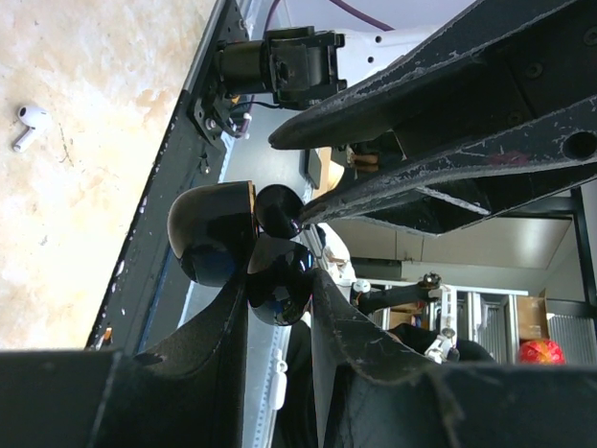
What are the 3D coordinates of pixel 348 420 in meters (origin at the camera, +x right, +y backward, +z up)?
(0.008, -0.068, -0.032)

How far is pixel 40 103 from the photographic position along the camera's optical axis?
0.269 meters

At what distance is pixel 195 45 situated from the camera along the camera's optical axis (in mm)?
465

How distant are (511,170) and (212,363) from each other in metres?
0.101

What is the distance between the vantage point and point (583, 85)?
13.8 centimetres

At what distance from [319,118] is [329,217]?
30mm

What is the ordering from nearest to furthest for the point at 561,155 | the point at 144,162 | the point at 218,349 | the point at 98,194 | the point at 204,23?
the point at 218,349 < the point at 561,155 < the point at 98,194 < the point at 144,162 < the point at 204,23

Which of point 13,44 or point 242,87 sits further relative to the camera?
point 242,87

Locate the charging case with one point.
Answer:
(209, 231)

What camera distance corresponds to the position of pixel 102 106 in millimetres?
325

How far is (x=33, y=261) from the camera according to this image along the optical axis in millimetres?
268

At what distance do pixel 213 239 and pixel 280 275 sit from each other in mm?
24

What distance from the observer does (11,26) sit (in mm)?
246

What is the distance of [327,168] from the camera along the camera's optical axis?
3.625 feet

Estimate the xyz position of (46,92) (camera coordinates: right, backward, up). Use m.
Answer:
(-0.171, -0.273, 0.089)

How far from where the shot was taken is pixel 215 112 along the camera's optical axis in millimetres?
486

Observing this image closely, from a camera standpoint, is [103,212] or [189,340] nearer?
[189,340]

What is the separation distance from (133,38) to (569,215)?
4.740 meters

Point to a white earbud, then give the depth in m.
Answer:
(30, 122), 0.253 m
